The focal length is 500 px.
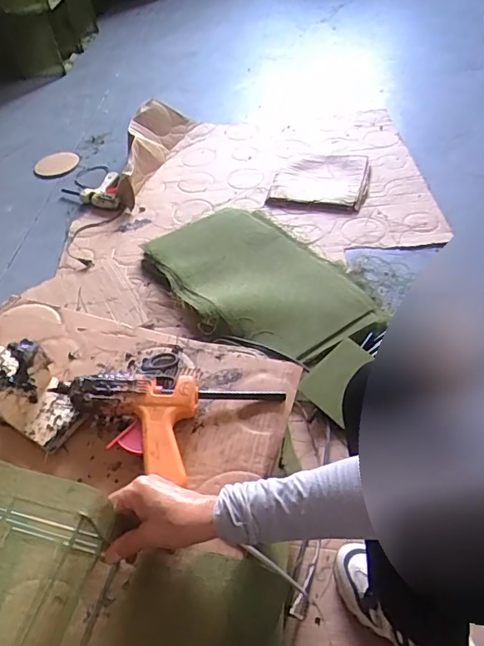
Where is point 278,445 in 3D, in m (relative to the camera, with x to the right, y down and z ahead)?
(0.044, 0.149, 0.609)

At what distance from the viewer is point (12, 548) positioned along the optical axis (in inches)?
16.21

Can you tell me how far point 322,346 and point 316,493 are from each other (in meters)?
0.641

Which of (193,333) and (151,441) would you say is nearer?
(151,441)

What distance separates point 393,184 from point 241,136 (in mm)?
593

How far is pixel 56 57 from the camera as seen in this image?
7.394 feet

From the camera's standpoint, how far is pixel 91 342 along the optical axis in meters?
0.739

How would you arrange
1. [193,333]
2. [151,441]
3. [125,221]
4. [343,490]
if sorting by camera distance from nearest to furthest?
[343,490], [151,441], [193,333], [125,221]

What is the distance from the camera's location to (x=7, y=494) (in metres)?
0.445

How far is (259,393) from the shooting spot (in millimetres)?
644

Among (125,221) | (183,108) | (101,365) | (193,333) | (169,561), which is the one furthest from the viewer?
(183,108)

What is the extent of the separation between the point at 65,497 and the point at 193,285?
0.815 metres

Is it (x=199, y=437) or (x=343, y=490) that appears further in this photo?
(x=199, y=437)

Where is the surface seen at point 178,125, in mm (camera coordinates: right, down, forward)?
(-225, -699, 1770)

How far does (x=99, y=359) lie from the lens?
720mm

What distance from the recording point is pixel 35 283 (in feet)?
4.586

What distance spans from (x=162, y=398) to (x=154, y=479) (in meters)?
0.134

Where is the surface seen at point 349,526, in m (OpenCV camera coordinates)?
(0.098, 0.186, 0.457)

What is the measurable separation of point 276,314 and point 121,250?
0.530 m

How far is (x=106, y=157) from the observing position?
1755 millimetres

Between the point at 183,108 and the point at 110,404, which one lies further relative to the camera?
the point at 183,108

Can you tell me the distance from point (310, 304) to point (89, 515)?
2.615 ft

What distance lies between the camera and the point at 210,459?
603 mm
